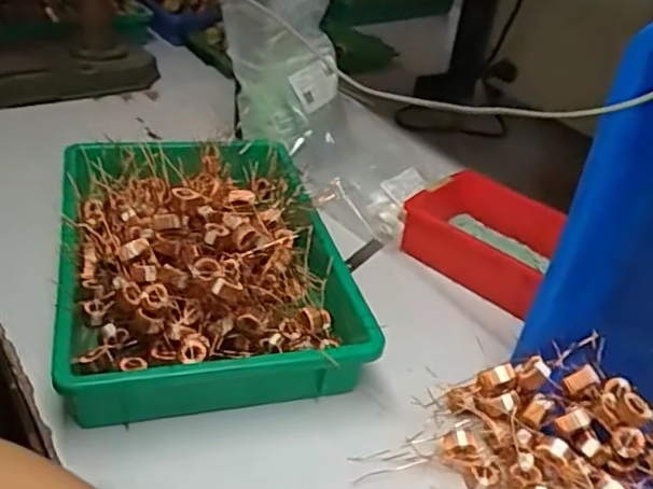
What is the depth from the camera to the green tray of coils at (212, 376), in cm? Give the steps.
Edge pixels: (53, 335), (384, 335)
Real span parallel to the image plane ≈ 31.4 cm
Span in pixels = 384 - 53 = 331 px
Focal length ≈ 650 px
Depth = focal length × real span / span in pixels = 650 × 31.4 / 331 = 61.7 cm
